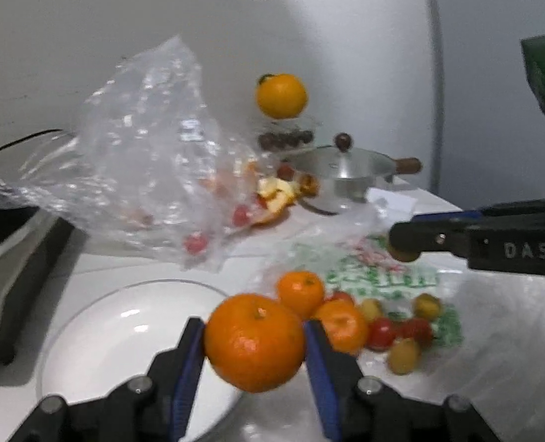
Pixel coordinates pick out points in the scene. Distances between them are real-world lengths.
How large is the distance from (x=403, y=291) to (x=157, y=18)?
63.7 centimetres

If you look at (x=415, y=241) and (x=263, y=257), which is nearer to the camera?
(x=415, y=241)

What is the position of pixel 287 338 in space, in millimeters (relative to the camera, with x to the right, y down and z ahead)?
(6, 40, 100)

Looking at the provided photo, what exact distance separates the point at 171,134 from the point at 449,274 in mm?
357

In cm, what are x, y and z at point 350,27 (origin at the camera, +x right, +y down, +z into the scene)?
(19.8, -48.7, 63.0)

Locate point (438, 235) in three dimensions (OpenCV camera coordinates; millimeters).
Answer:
(93, 6, 152)

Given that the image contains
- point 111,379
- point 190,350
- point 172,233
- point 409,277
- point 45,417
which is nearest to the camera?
point 45,417

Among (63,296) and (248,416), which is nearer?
(248,416)

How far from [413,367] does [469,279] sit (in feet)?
0.464

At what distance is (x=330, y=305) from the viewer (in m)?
0.214

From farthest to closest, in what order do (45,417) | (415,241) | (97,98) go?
(97,98)
(415,241)
(45,417)

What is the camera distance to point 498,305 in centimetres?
23.0

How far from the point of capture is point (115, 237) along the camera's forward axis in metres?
0.357

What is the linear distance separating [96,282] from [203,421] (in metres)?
0.248

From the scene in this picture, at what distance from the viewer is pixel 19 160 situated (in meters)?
0.470

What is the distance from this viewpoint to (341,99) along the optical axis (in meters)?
0.699

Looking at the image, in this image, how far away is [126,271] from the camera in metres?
0.347

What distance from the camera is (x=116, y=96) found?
27.4 centimetres

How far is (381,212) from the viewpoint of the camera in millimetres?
292

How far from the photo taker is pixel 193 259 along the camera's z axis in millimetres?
345

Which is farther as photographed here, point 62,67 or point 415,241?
point 62,67

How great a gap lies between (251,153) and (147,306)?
319 millimetres

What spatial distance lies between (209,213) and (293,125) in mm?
296
